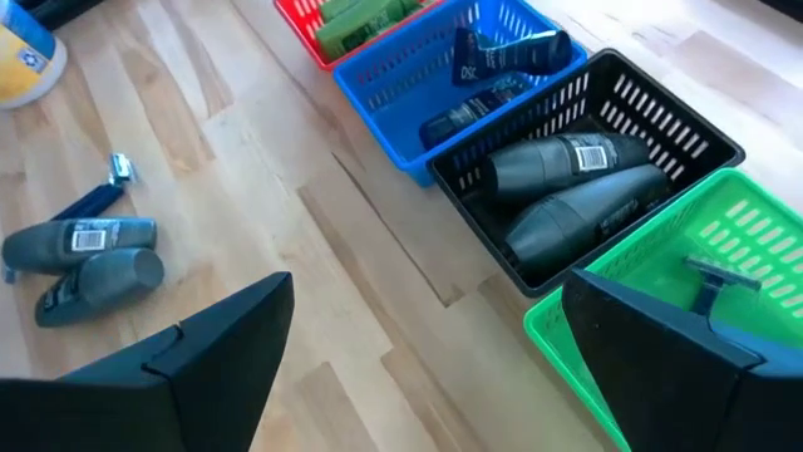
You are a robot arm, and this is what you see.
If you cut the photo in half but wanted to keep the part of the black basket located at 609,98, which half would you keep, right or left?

right

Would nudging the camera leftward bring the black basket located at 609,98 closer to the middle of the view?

no

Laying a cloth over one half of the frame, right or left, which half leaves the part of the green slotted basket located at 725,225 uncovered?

left

